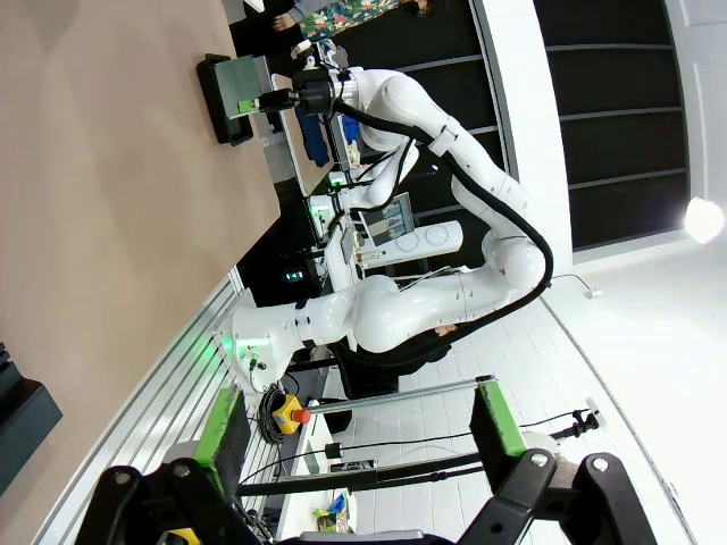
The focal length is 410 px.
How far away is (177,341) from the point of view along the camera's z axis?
70.1 cm

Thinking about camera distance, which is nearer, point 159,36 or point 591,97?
point 159,36

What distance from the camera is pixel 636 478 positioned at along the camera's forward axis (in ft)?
6.703

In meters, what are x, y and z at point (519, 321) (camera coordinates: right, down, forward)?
(1.675, 0.460, 4.165)

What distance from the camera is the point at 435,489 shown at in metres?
2.516

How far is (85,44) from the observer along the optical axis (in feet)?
1.122

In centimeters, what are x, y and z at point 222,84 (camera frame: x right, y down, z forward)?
(-26.7, -36.8, 69.1)

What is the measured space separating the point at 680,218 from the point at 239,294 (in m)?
6.423

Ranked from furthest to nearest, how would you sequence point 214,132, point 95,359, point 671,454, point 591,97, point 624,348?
1. point 591,97
2. point 624,348
3. point 671,454
4. point 214,132
5. point 95,359

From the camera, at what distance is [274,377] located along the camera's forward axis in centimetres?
96.5

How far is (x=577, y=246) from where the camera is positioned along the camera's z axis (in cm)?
495.5

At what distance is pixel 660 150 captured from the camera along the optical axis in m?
4.450

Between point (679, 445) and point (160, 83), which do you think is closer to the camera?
point (160, 83)

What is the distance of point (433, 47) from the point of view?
4.131 metres

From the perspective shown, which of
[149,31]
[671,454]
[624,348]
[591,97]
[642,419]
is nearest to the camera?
[149,31]

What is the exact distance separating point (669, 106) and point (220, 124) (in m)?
6.108

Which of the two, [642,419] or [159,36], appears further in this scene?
[642,419]

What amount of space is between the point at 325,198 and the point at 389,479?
162.1 centimetres

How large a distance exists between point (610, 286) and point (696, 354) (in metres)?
1.536

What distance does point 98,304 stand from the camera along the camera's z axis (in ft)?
1.123

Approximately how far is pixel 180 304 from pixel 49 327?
226 mm

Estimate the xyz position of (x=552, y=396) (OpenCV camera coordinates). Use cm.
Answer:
(155.8, 96.9, 304.1)

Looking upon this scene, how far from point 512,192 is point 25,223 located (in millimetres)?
850
